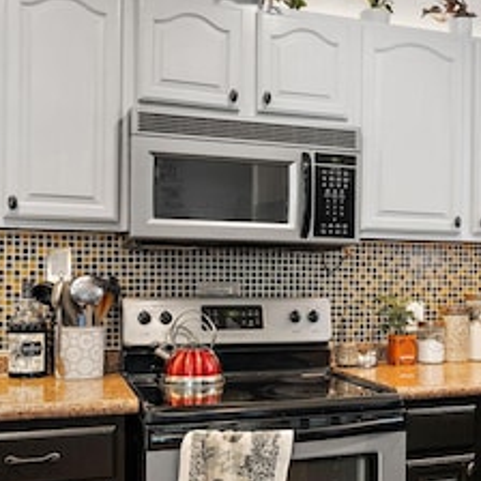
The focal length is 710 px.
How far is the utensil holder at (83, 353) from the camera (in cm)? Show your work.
Edges: (80, 325), (80, 380)
Physical size ≈ 17.5 cm
Apparent size = 380 - 325 = 55 px
Depth = focal length · physical size / apparent size = 710 · 17.5 / 55 = 225.9 cm
